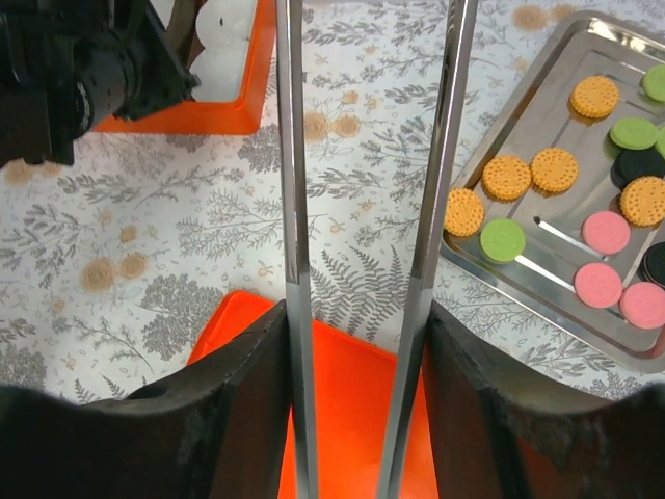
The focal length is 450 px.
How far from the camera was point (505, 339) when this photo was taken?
42.3 centimetres

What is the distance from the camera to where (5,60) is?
235 millimetres

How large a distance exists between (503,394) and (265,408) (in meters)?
0.054

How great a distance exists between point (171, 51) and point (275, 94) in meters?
0.203

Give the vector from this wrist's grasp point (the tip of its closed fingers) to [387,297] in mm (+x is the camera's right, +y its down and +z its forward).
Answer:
(47, 29, 304)

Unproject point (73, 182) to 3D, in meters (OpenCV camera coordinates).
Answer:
(-0.306, -0.079, 0.549)

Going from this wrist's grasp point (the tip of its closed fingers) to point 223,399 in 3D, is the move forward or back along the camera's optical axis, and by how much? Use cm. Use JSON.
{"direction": "back", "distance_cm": 7.4}

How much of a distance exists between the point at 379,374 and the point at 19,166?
499 millimetres

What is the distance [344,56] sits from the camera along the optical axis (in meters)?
0.545

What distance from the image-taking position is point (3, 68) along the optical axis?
23.7 cm

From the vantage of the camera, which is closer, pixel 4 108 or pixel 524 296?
pixel 4 108

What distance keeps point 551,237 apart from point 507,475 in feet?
1.429

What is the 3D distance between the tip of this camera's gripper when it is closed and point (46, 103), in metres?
0.214

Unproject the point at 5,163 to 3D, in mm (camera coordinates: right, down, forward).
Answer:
(-168, -44, 241)

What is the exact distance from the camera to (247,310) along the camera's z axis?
0.468 metres

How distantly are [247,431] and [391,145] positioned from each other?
1.473ft

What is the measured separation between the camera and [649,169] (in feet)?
1.422

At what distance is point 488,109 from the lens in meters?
0.496

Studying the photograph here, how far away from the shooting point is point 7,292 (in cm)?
51.9

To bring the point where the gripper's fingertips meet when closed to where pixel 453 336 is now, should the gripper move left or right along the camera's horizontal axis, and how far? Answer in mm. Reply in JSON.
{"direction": "right", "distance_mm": 21}

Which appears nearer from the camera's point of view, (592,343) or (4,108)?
(4,108)

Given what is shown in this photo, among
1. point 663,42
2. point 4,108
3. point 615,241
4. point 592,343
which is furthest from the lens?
point 663,42

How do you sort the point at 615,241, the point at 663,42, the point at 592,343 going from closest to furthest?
the point at 592,343
the point at 615,241
the point at 663,42

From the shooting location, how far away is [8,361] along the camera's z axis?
49.4cm

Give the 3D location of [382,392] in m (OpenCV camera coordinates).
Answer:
(0.048, 0.136, 0.425)
